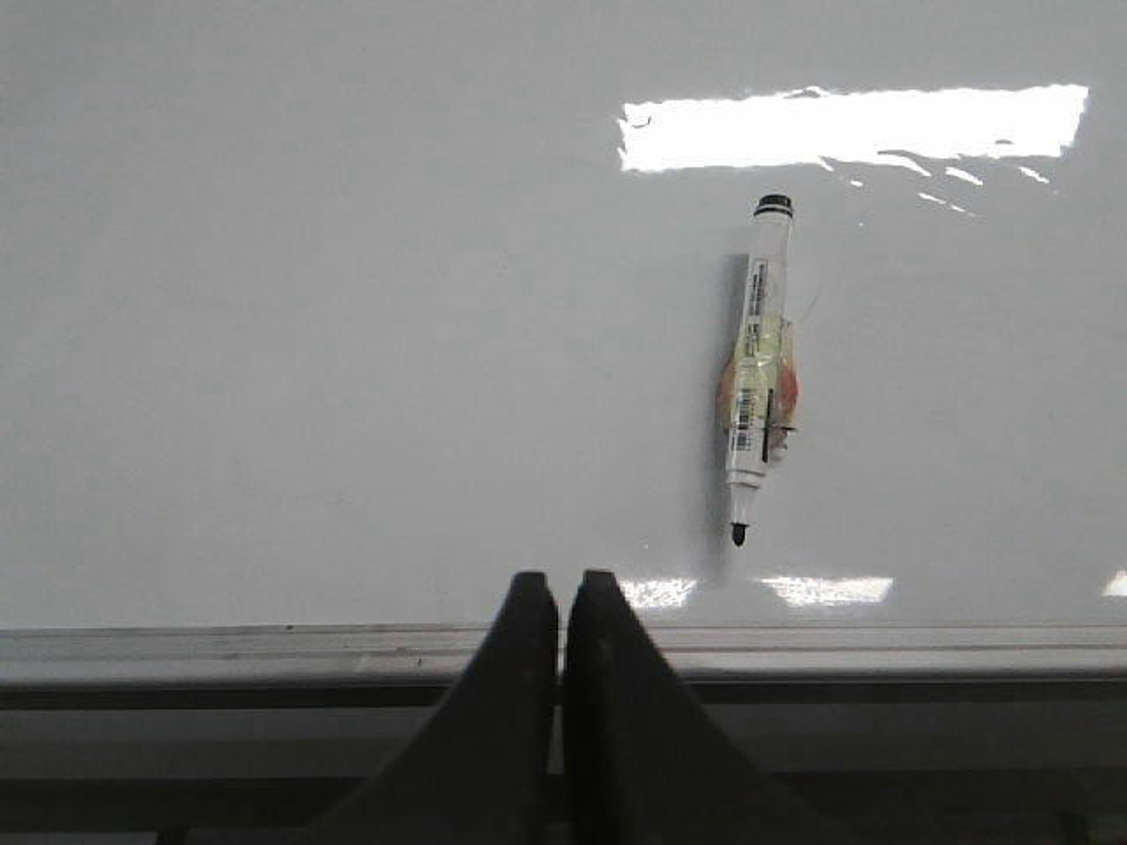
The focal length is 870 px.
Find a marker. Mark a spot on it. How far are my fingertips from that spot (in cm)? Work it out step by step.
Where the fingertips would meet: pixel (561, 634), depth ≈ 11.6 cm
Marker: pixel (758, 361), depth ≈ 32.6 cm
Ahead = object depth - fingertip depth = 32.6 - 11.6 = 21.0 cm
Right of the fingertips ≈ 7.3 cm
Down from the fingertips ≈ -4.3 cm
Straight-line distance = sqrt(ahead^2 + right^2 + down^2) = sqrt(21.0^2 + 7.3^2 + (-4.3)^2) = 22.6 cm
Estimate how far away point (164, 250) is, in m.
0.363
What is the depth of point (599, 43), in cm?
39.5
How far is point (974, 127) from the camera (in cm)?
38.4
